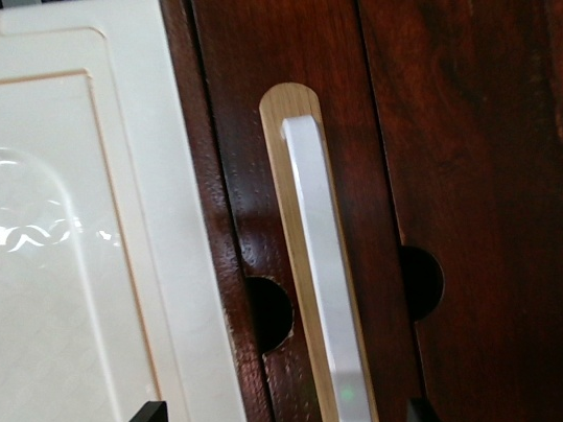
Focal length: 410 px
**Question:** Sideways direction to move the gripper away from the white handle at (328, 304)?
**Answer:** Left.

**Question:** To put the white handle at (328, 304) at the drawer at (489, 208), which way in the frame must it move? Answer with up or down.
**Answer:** Up.

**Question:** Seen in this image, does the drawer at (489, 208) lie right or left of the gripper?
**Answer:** Right.

